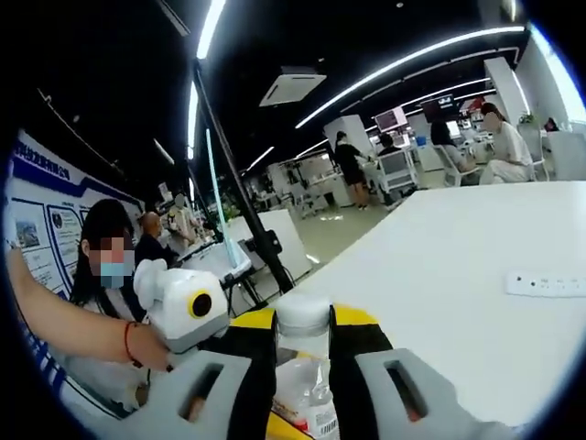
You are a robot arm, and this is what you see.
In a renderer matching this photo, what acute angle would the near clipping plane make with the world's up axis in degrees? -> 12°
